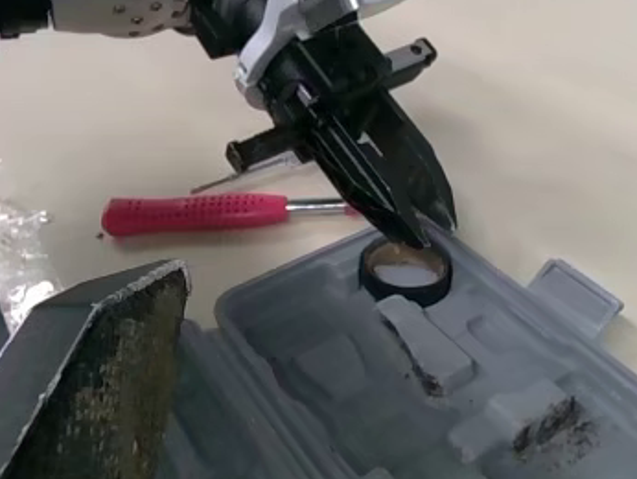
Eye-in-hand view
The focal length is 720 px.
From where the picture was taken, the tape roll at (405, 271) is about 34 cm away.
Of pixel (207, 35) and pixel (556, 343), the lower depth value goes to pixel (556, 343).
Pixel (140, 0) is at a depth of 34 cm.
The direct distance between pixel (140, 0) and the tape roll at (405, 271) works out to 18 cm.
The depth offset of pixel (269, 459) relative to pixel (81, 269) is -12 cm.
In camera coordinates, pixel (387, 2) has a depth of 29 cm.
